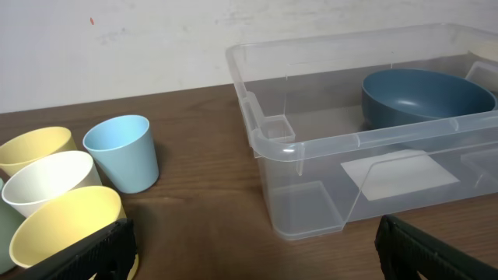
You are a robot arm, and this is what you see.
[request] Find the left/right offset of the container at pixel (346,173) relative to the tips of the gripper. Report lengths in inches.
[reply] 3.2 inches right
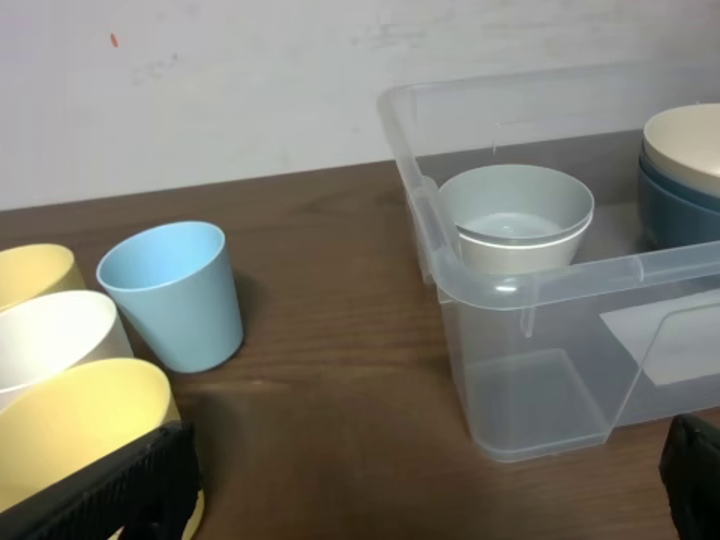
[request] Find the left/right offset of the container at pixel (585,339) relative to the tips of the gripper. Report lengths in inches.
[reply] 2.8 inches right
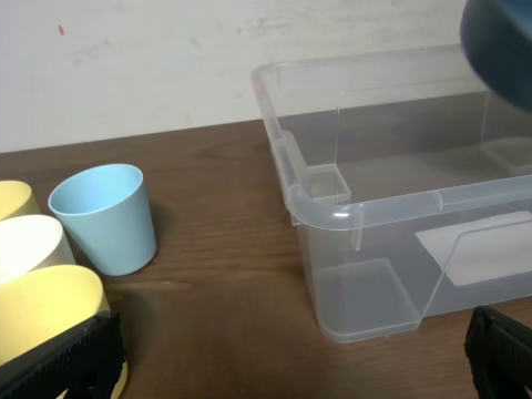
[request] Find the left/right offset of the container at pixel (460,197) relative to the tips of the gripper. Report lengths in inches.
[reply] 3.6 inches right
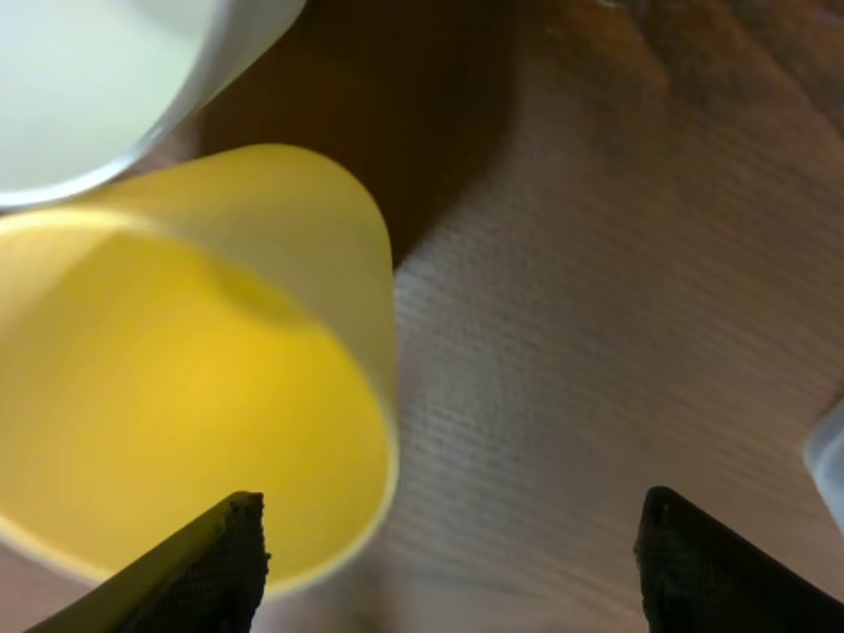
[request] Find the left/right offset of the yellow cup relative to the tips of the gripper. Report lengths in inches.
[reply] 2.7 inches left
